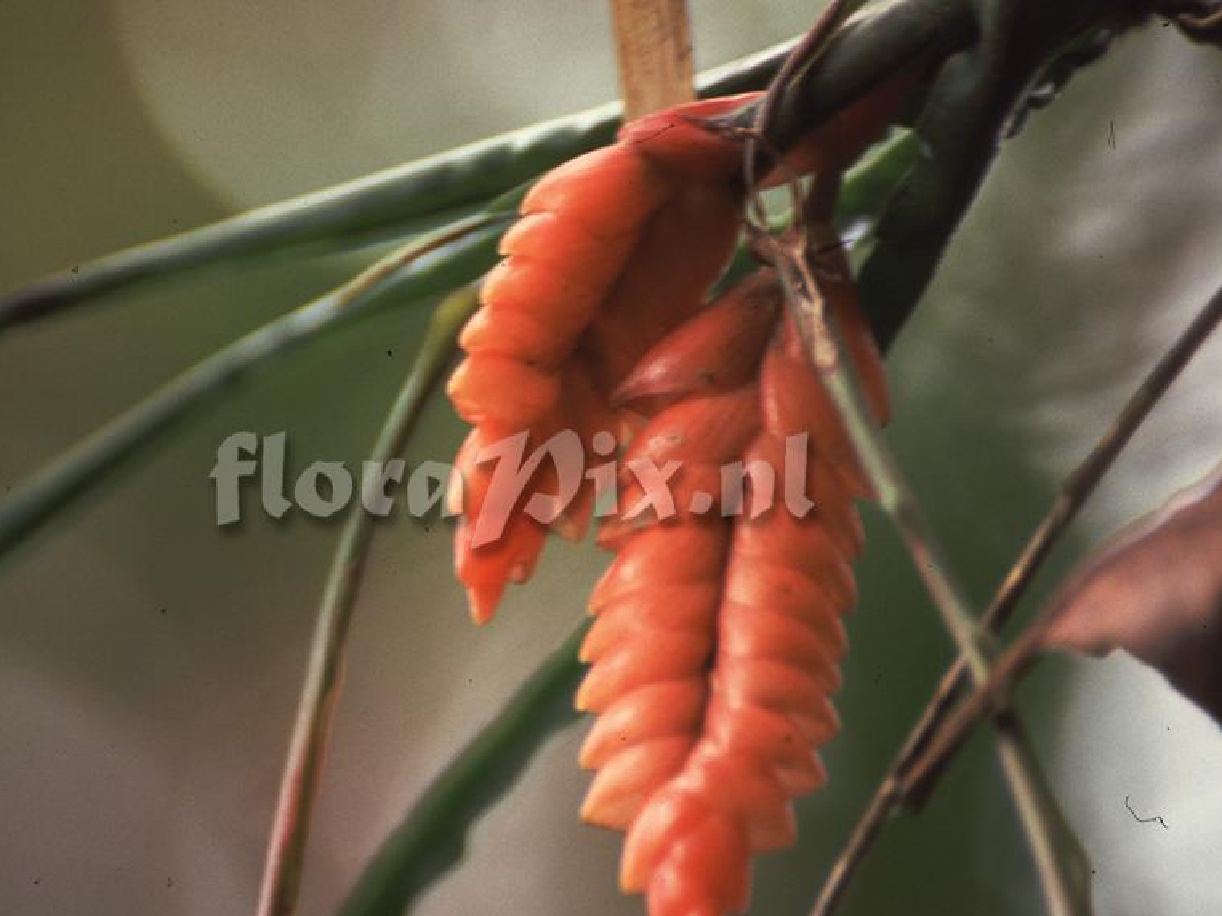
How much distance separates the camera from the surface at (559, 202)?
269 millimetres

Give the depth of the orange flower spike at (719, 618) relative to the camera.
250 millimetres

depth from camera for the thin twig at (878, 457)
221 millimetres

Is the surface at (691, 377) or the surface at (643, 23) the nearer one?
The surface at (691, 377)

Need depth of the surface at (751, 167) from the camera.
269 millimetres

